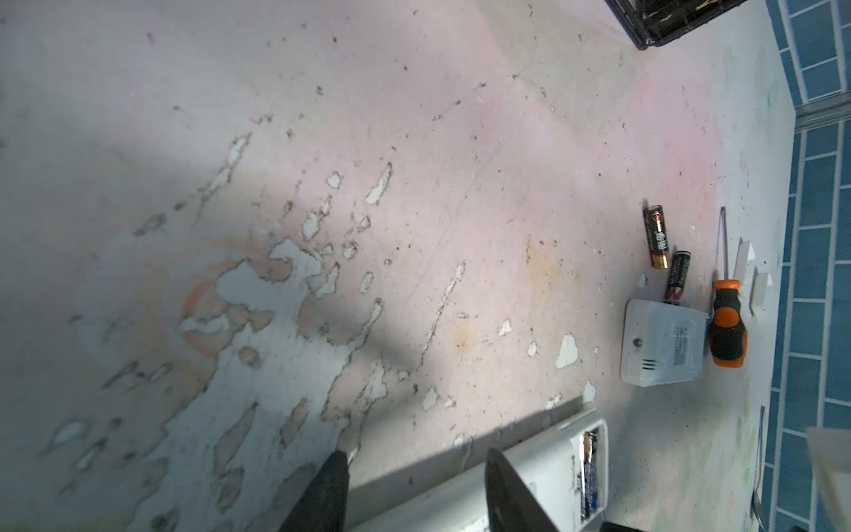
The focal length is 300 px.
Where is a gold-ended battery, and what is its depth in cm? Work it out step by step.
Location: (654, 217)
Edges: (652, 206), (662, 268)
Span in pixels = sqrt((662 - 652)**2 + (268 - 206)**2) = 63 px
Physical span ~ 4.4 cm
Depth = focal length * physical span / span in pixels = 300 * 4.4 / 63 = 21.0 cm
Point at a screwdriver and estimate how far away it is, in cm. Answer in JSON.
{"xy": [728, 333], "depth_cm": 28.6}
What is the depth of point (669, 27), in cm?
18.7
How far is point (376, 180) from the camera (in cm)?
10.3
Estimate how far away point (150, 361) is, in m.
0.073
